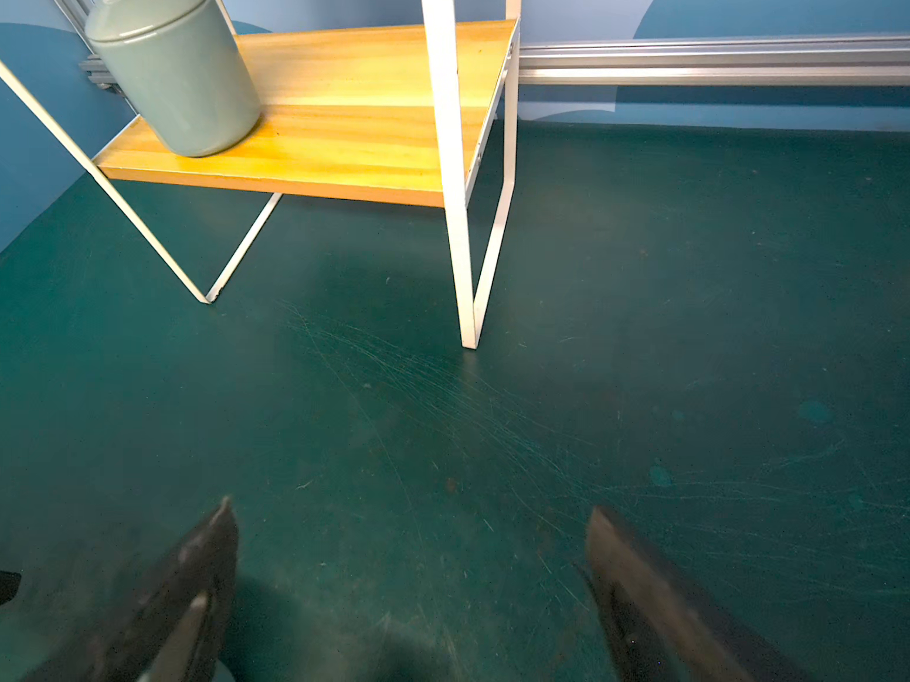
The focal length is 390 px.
The grey-blue tea canister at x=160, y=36 sits 0.225 m from the camera.
Viewed through the wrist-mounted camera, the grey-blue tea canister is displaced vertically from the gripper's boresight by 0.120 m up.
Compared with the fingertips, the grey-blue tea canister sits off to the side by 0.141 m to the left.
